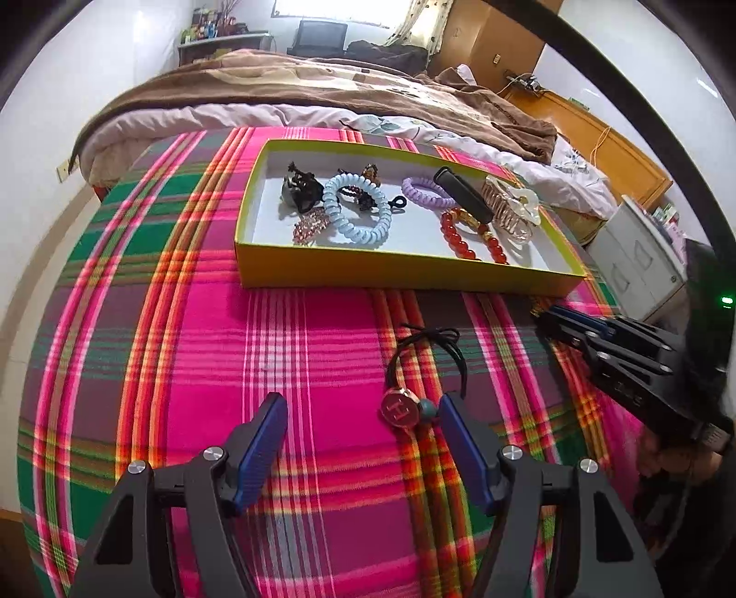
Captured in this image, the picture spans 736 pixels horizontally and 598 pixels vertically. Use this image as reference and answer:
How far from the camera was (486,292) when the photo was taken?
0.197 meters

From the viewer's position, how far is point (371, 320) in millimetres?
161

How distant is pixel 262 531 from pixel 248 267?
0.129 m

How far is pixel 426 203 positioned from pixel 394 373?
169mm

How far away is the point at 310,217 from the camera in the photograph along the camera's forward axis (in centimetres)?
18.5

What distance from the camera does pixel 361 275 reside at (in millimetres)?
159

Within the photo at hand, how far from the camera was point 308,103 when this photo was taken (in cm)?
51.3

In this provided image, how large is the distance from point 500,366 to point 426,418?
2.73 inches

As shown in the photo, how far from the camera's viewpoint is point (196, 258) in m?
0.157

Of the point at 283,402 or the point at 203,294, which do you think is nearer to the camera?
the point at 283,402

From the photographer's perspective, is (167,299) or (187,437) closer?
(187,437)

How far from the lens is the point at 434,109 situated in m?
0.772

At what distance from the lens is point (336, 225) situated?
0.175 m

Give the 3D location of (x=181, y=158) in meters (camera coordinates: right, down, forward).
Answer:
(-0.202, -0.180, 0.223)

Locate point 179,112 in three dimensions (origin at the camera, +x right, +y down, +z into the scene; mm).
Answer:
(-409, -463, 391)

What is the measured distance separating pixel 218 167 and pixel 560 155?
1.357m

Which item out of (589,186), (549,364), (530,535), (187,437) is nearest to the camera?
(530,535)
